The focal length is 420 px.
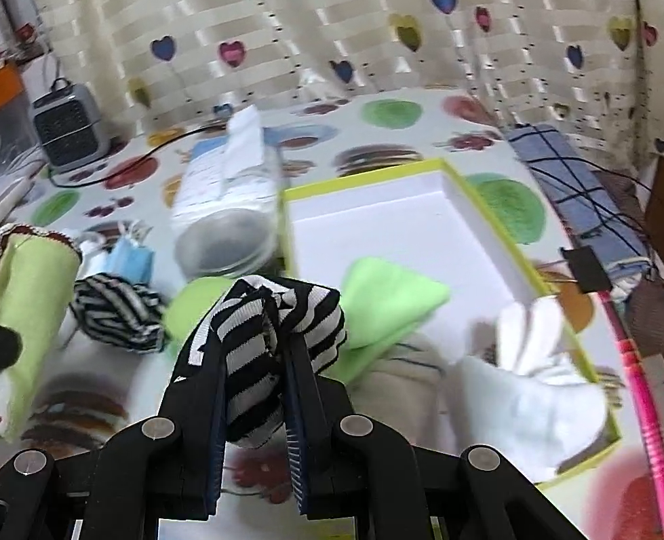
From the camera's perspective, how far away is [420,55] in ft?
2.21

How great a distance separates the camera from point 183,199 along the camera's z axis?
308 millimetres

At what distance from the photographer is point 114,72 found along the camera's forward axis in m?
0.64

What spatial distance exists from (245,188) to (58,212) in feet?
1.13

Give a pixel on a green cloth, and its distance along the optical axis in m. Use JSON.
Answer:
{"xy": [389, 296], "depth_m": 0.204}

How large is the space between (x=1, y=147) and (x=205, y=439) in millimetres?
940

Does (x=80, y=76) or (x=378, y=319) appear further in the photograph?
(x=80, y=76)

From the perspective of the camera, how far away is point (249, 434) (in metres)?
0.11

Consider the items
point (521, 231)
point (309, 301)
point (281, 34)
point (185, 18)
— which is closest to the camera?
point (309, 301)

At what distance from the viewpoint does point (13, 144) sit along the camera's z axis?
692 millimetres

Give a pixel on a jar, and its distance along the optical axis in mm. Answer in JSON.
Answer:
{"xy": [226, 241], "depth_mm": 269}

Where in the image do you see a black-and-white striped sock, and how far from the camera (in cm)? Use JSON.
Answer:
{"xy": [267, 330], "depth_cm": 11.2}

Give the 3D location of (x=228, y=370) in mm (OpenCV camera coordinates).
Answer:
(-26, 26, 105)

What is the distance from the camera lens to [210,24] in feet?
2.00

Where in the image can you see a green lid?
(192, 309)

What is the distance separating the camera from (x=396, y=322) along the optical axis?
8.03 inches

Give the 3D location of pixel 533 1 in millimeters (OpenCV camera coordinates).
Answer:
(399, -468, 585)

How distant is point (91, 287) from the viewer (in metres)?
0.26

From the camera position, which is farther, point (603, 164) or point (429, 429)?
point (603, 164)

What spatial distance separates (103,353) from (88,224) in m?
0.22

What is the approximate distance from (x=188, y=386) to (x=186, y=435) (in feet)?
0.05
